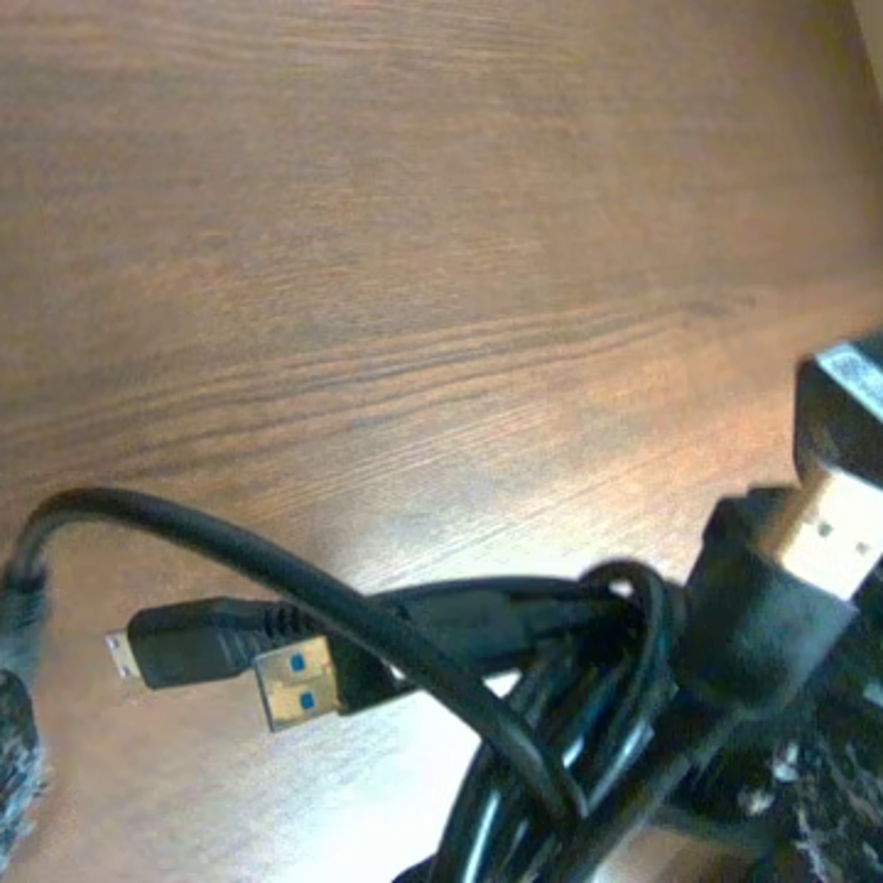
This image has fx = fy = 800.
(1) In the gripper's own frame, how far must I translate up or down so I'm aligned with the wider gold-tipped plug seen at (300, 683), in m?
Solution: Move the gripper 0.062 m down.
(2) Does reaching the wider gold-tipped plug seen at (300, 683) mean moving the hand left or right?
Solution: My answer: left.
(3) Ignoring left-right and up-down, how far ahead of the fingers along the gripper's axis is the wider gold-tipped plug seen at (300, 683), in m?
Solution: Close to 0.074 m.
